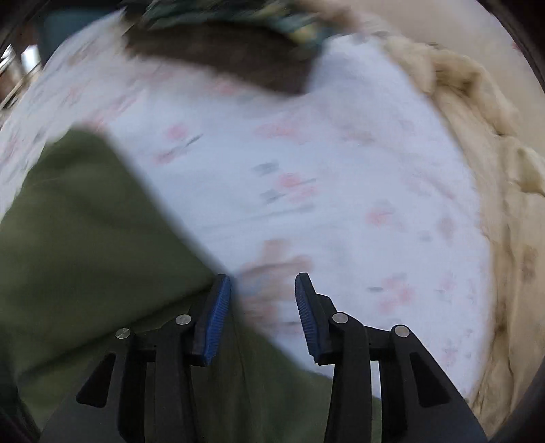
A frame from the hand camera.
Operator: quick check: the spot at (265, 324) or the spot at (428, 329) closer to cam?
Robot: the spot at (265, 324)
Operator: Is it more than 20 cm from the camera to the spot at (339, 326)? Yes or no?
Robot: no
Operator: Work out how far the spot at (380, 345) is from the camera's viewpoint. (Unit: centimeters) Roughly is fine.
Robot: about 6 cm
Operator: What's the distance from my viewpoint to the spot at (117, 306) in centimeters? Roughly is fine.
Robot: about 8 cm
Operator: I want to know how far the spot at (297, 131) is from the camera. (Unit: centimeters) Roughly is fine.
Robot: about 18 cm
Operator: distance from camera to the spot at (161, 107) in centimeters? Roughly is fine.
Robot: about 15 cm
